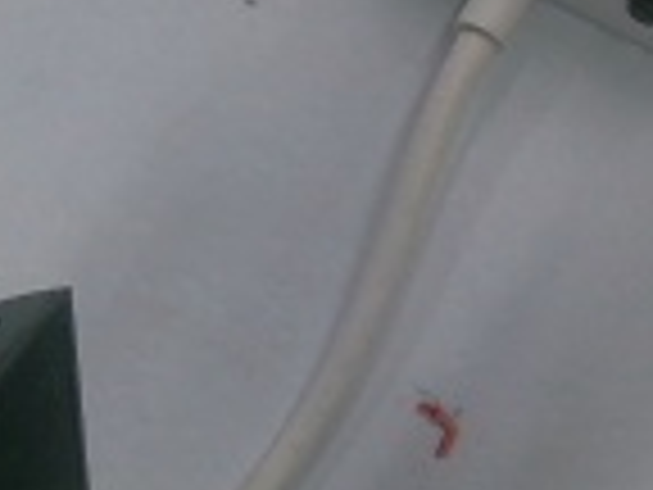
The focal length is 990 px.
Input: Estimate how far from the lens point 142,351 is. I need it in centimetres. No need to be exact. Tell me briefly.
Output: 19 centimeters.
Input: Based on this photo, what's the distance between point 111,356 and point 233,406 (centimetres)? No need to be exact. Tell me briefly.
Output: Just about 3 centimeters.
Input: What is the distance between point 550,419 and point 188,102, measured point to point (centimetres)? No need to be exact. Tell me briefly.
Output: Just about 10 centimeters.
Input: Length of the straight line joining point 233,437 and point 183,442 (centimetres)? No need to be exact. Tell me briefly.
Output: The distance is about 1 centimeter.
